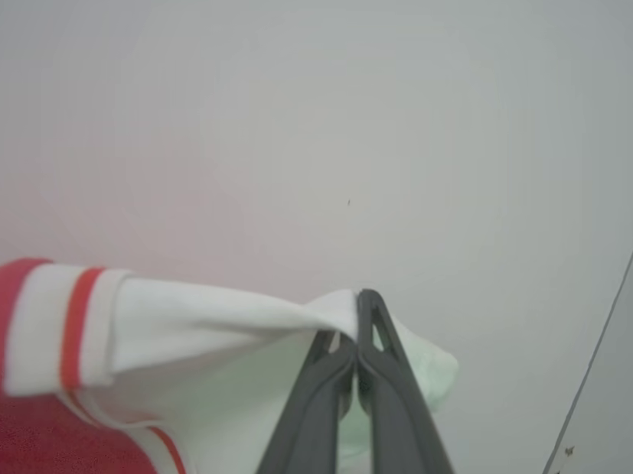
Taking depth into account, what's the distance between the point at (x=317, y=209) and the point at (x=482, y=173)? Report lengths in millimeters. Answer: About 127 mm.
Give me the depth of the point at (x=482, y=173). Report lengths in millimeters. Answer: About 274 mm.
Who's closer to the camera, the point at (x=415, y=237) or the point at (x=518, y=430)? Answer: The point at (x=415, y=237).
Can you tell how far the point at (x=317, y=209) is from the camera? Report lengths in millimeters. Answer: About 274 mm.
